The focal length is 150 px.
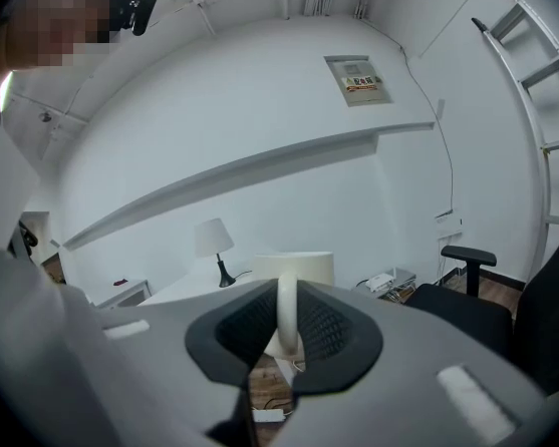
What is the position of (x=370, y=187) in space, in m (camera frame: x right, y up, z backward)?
(0.668, 0.251, -0.974)

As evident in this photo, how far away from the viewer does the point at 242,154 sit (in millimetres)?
894

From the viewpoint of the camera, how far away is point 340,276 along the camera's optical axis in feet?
3.479

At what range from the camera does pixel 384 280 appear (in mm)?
866

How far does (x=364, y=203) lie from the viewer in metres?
0.991

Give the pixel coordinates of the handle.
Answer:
(286,308)

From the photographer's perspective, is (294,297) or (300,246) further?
(300,246)

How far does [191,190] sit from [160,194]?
1.027ft

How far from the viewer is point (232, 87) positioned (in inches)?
33.62

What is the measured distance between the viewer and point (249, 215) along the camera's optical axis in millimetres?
1069

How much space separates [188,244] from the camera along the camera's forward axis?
1.147 m

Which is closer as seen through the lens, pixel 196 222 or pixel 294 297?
pixel 294 297

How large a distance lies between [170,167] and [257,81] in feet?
3.011

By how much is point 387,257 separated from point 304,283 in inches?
49.05

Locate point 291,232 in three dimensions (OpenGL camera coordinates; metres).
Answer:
(0.084, -0.060, -1.055)

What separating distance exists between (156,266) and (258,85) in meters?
1.759

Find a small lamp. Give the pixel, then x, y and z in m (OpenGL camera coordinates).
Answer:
[214, 242], at (-0.315, -0.093, -0.710)

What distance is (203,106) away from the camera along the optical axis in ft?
2.923
